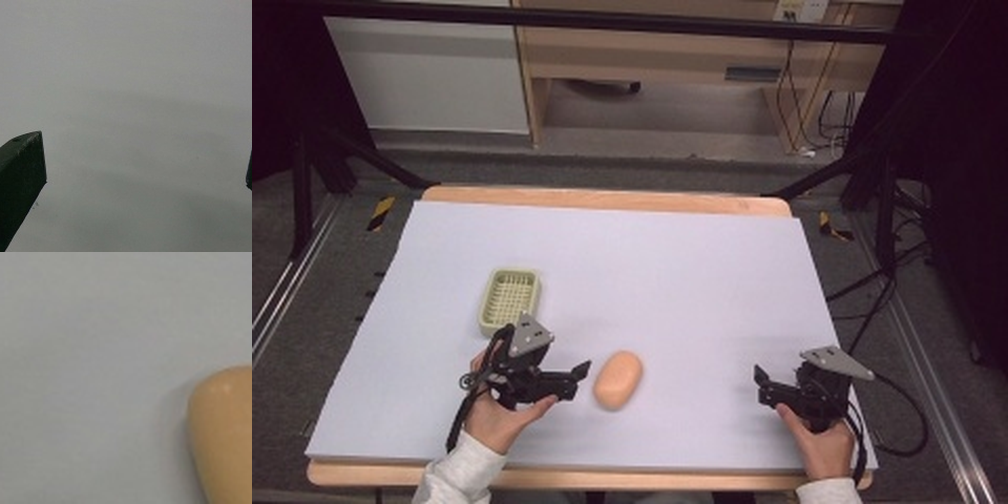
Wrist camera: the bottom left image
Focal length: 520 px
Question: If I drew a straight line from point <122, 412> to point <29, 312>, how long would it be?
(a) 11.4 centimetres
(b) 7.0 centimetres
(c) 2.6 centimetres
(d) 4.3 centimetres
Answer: (b)

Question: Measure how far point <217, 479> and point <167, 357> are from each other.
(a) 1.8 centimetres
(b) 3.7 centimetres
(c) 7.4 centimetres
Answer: (c)

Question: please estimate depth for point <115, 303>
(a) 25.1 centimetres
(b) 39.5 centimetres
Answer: (a)

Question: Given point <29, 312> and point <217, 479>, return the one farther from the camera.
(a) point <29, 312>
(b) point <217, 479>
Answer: (a)

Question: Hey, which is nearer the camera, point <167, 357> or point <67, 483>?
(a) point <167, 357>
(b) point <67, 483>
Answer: (b)

